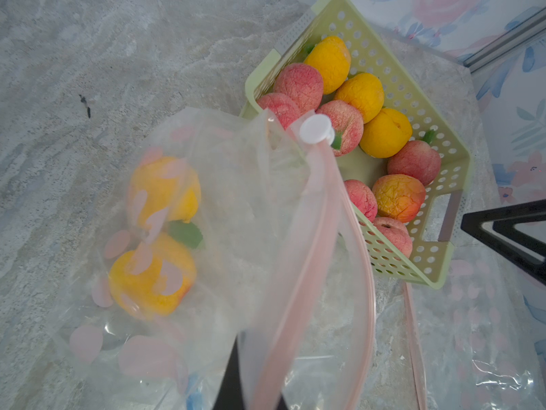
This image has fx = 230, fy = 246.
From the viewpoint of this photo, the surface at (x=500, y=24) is 55 cm away.
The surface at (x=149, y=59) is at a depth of 25 cm.
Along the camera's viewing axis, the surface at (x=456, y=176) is 35 cm out.
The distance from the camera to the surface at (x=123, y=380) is 19 cm.
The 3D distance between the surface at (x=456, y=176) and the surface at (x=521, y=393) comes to 41 cm.
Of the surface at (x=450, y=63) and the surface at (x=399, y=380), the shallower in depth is the surface at (x=399, y=380).
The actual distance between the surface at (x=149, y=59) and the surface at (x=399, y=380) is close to 50 cm.
